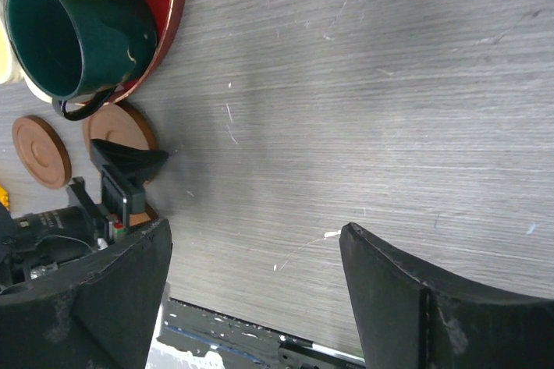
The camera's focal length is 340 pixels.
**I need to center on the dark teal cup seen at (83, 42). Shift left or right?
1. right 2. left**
2.

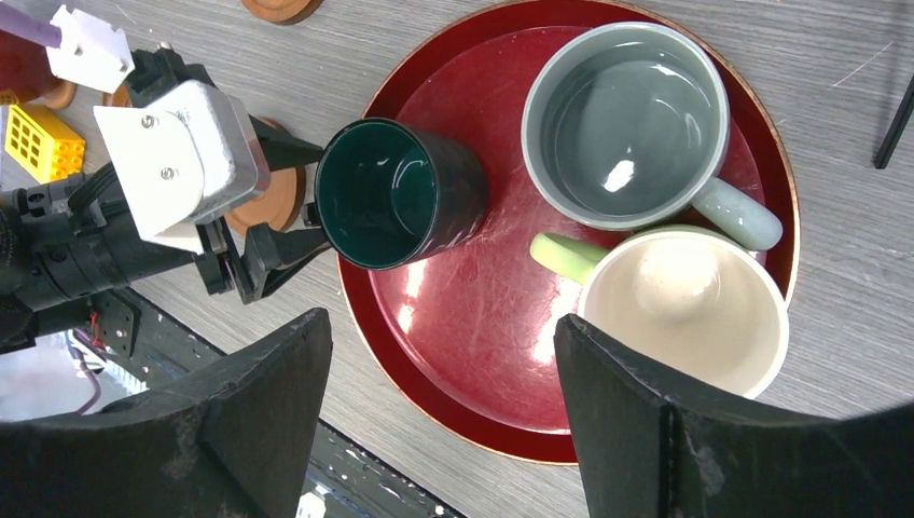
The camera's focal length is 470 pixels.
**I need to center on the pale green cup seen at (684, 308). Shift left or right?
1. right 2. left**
1.

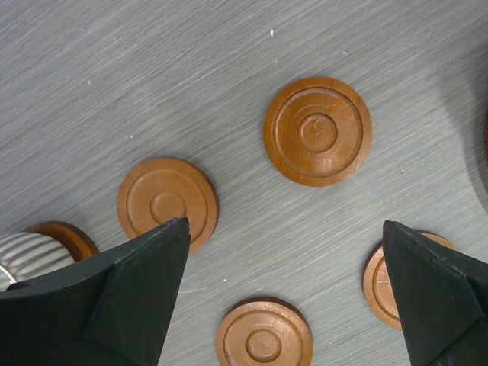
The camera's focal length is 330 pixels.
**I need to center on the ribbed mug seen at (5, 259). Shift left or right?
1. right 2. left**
2.

